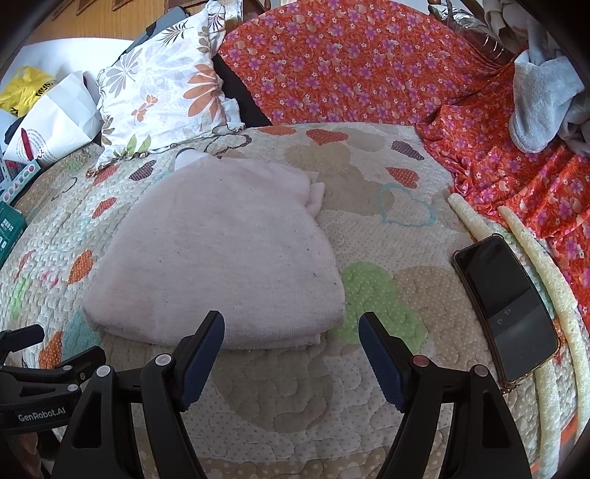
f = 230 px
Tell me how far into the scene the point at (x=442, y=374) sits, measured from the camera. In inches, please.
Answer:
2.4 inches.
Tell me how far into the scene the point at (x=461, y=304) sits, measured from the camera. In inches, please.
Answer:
6.6 inches.
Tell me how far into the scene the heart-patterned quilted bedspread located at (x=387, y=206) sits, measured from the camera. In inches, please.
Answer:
10.7 inches.
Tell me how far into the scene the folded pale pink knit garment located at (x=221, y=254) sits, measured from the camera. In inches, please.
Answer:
6.2 inches.
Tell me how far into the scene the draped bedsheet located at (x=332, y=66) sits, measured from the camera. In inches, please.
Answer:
15.7 inches.
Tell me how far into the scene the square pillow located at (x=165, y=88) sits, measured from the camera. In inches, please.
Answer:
14.3 inches.
